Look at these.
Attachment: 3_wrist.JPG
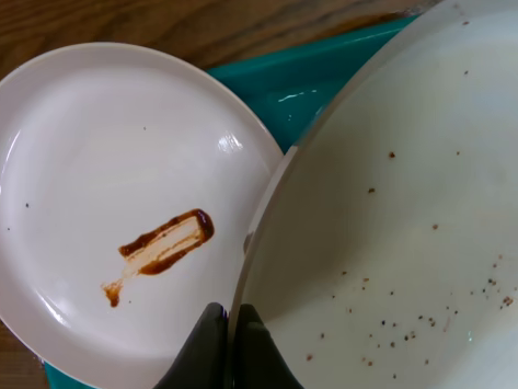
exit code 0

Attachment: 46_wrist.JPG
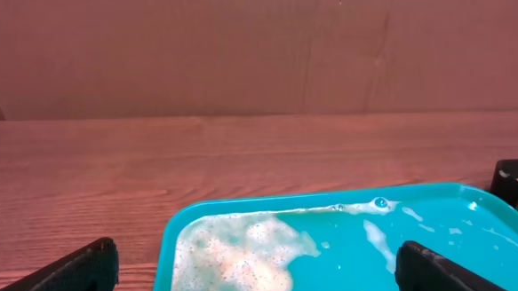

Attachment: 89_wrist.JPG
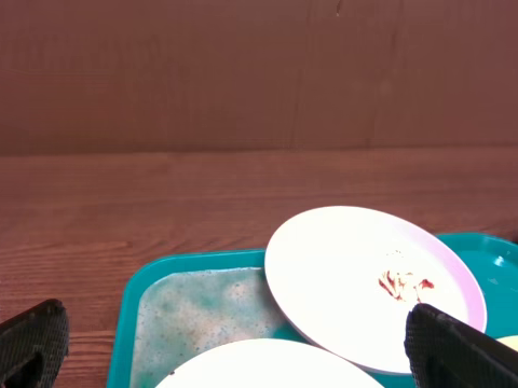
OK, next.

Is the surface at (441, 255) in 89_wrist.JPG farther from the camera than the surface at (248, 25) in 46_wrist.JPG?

Nope.

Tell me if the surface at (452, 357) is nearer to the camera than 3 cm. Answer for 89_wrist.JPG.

Nope.

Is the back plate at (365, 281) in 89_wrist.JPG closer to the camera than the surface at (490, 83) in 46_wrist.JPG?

Yep.

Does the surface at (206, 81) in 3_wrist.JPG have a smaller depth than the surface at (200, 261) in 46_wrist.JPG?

Yep.

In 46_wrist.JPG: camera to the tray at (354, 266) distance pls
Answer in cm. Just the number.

28.5

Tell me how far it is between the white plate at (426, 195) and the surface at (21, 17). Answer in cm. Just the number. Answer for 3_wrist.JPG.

23.3

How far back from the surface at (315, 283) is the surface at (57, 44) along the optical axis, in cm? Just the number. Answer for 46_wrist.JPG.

26.5

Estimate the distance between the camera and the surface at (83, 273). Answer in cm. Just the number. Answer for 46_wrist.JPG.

7.6

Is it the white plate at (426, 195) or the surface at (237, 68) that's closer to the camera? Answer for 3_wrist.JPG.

white plate at (426, 195)

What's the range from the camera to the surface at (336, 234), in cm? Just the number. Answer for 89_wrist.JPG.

37.6

